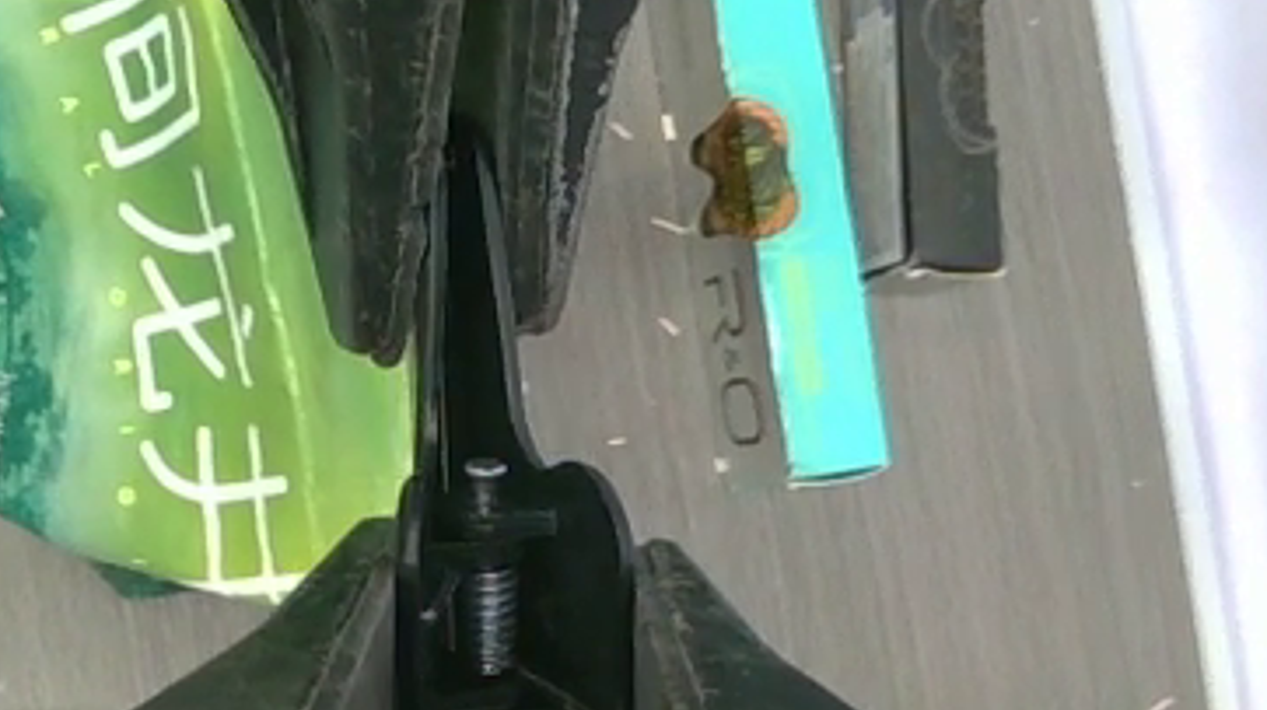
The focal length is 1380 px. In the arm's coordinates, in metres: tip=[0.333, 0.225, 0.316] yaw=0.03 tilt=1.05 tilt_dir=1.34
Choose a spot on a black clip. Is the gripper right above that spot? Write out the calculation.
Black clip: at (516, 589)
Where the gripper would land: (515, 559)
Gap right in the picture ≈ -0.003 m
Gap up in the picture ≈ -0.003 m
Picture right, in the arm's axes = (cos(yaw), sin(yaw)) = (cos(0.03), sin(0.03)) = (1.000, 0.030)
Picture up, in the arm's axes = (-sin(yaw), cos(yaw)) = (-0.030, 1.000)
Move = gap right × picture right + gap up × picture up = -0.003 × (1.000, 0.030) + (-0.003) × (-0.030, 1.000) = (-0.003, -0.003) m
Goal = tip + move = (0.333, 0.225) + (-0.003, -0.003) = (0.330, 0.222) m
Length of the move = √((-0.003)² + (-0.003)²) = 0.004 m
Lined up (within 0.02 m)? 0.004 < 0.02, so yes
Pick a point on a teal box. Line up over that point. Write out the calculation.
Teal box: at (789, 358)
Where the gripper would land: (515, 559)
Gap right in the picture ≈ 0.203 m
Gap up in the picture ≈ 0.068 m
Picture right, in the arm's axes = (cos(yaw), sin(yaw)) = (cos(0.03), sin(0.03)) = (1.000, 0.030)
Picture up, in the arm's axes = (-sin(yaw), cos(yaw)) = (-0.030, 1.000)
Move = gap right × picture right + gap up × picture up = 0.203 × (1.000, 0.030) + 0.068 × (-0.030, 1.000) = (0.201, 0.074) m
Goal = tip + move = (0.333, 0.225) + (0.201, 0.074) = (0.534, 0.299) m
Length of the move = √(0.201² + 0.074²) = 0.214 m
Already lined up (within 0.02 m)? 0.214 ≥ 0.02, so no
